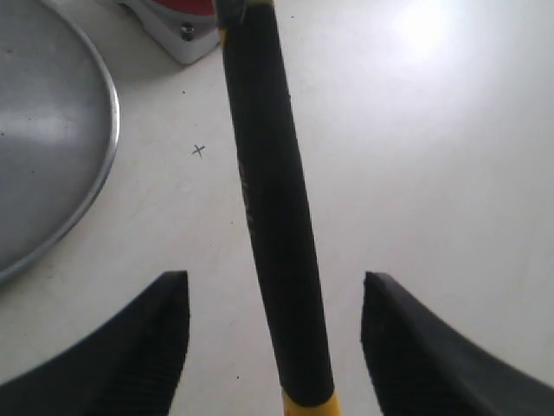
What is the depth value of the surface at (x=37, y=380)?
7 cm
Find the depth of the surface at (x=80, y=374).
7 cm
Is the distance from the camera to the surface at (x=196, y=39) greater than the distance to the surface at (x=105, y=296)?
Yep
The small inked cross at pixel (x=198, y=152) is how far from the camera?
27 cm
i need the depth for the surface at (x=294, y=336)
10 cm
